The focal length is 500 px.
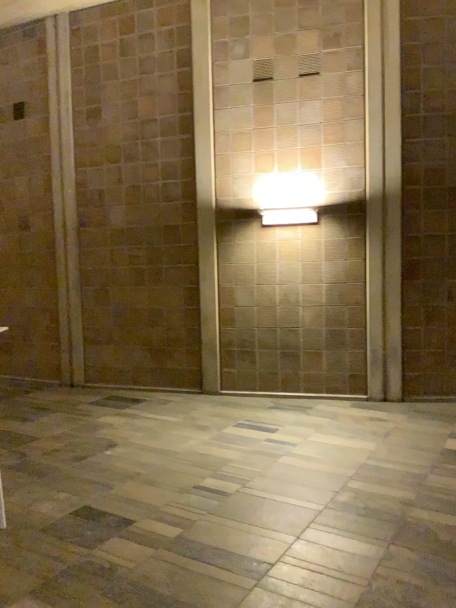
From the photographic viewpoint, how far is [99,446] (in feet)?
13.8

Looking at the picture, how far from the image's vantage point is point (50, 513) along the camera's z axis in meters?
3.09

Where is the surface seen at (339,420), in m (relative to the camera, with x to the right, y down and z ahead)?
(1.06, 1.16, 4.76)

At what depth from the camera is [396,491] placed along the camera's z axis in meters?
3.28

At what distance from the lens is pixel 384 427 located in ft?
14.8

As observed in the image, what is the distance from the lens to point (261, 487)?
11.2 ft

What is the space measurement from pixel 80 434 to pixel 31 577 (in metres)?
2.10

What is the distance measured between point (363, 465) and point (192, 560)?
1.66 m

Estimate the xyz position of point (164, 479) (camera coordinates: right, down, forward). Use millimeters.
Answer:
(-443, 1281, 3545)

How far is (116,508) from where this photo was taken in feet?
10.3

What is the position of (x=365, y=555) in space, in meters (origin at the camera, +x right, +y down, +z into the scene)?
(0.70, 1.31, 2.56)

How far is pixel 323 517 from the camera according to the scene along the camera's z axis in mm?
2961

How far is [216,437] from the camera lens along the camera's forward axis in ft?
14.6

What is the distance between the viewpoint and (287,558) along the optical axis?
8.36 ft
